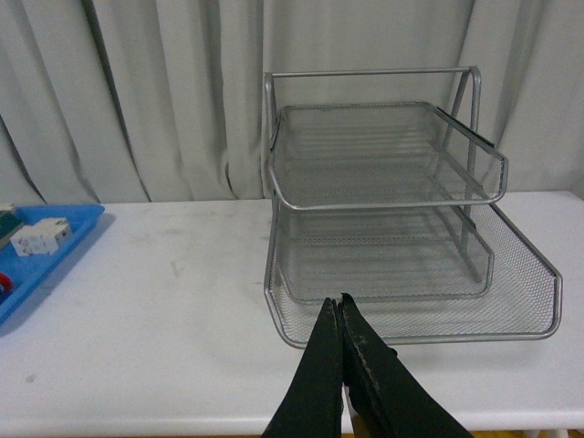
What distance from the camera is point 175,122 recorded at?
0.644 meters

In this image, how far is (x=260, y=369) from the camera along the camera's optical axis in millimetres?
396

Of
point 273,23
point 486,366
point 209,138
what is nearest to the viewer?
point 486,366

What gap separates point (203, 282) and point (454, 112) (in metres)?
0.503

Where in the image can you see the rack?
(401, 229)

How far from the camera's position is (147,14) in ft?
1.827

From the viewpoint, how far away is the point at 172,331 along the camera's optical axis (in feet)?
1.462

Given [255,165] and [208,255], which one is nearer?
[208,255]

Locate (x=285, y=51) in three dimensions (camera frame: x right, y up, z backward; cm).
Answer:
(-1.2, 27.9, -58.6)

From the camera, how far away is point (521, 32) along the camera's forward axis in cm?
57.1

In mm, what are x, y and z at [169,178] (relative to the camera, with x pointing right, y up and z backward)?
(-243, 89, -714)

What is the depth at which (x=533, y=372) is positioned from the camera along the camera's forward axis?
14.95 inches

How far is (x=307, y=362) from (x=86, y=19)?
0.670 m

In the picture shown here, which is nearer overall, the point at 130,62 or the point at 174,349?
the point at 174,349

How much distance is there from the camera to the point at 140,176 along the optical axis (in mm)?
717

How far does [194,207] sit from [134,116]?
196 mm

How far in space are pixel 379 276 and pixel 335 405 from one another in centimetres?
47.6

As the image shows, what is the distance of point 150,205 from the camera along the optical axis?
72.4 cm
